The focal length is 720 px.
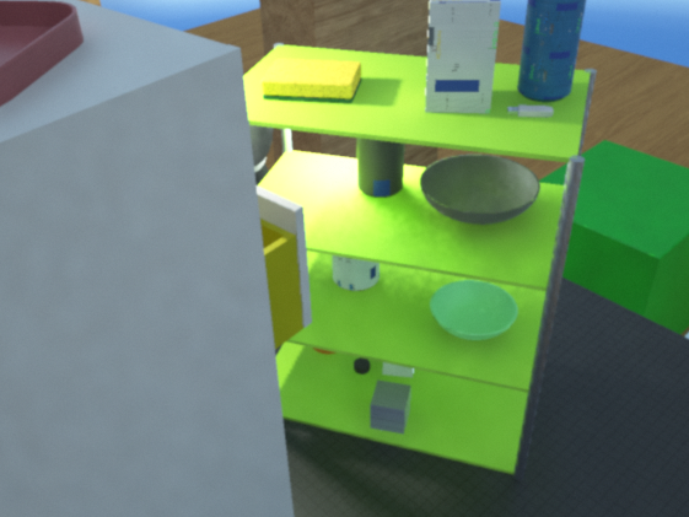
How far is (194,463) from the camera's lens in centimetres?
69.7

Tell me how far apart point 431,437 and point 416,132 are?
511mm

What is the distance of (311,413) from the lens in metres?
1.15

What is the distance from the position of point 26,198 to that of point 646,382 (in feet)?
3.43

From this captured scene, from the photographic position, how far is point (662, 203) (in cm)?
233.1

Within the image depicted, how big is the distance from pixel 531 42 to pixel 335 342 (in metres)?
0.47

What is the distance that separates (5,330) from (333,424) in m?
0.72

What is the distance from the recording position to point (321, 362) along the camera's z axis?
1242 mm

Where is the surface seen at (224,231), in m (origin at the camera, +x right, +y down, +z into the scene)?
(-0.102, -0.023, 0.608)

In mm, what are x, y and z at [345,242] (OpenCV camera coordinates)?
(1, -21, 937)

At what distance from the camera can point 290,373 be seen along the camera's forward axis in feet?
4.01

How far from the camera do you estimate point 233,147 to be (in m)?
0.58

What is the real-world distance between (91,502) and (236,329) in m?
0.19

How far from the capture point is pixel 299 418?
1142 millimetres

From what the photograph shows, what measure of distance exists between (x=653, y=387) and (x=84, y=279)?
0.98 meters

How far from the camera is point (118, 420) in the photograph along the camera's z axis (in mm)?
594

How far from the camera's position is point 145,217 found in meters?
0.54

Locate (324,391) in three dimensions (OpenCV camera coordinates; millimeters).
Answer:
(-33, 219, 1188)
